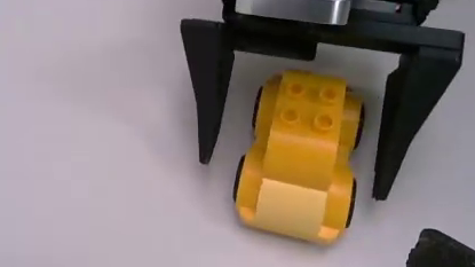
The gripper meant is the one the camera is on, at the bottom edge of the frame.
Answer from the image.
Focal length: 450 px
1. How far away along the pointing direction is the car at x=302, y=156 from the gripper fingertips? (in cm)
10.7
2. distance left right from fingers to the car at x=302, y=156? (in cm)
right 5.3
